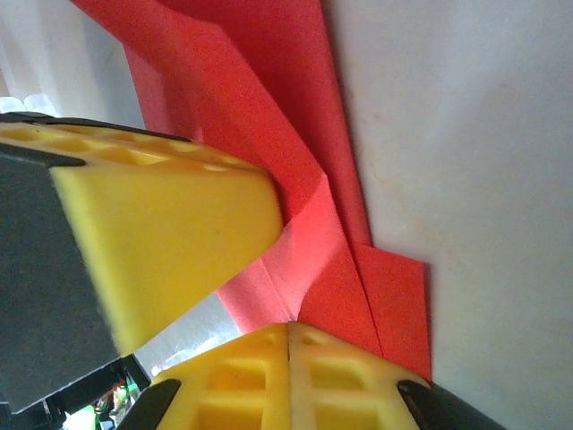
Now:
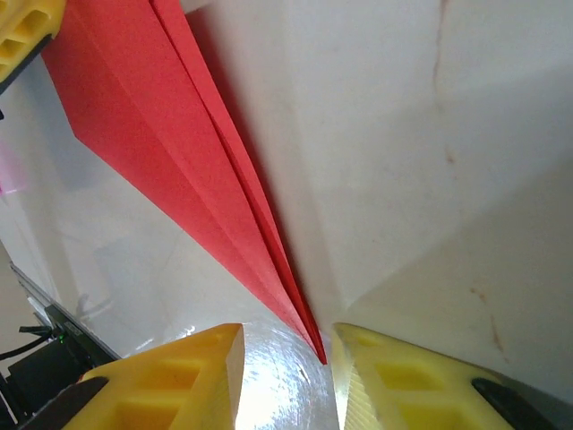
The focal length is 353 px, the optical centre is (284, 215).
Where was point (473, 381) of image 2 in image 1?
on the gripper
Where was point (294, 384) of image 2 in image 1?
out of view
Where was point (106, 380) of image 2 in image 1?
on the gripper
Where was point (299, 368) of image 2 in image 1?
out of view
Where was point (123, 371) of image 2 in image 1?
on the gripper
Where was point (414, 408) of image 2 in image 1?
on the gripper
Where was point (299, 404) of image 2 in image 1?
out of view
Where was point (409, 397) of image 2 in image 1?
on the gripper
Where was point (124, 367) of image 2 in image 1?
on the gripper
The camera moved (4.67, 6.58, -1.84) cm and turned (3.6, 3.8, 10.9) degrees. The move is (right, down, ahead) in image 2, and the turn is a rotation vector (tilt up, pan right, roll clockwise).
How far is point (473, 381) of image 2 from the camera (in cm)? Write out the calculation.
Same point in image 1: it moves with the camera, so can't triangulate
Estimated depth ~ 6.3 cm
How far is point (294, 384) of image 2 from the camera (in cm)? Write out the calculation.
Same point in image 1: out of view, so can't triangulate
Estimated depth ~ 11.8 cm
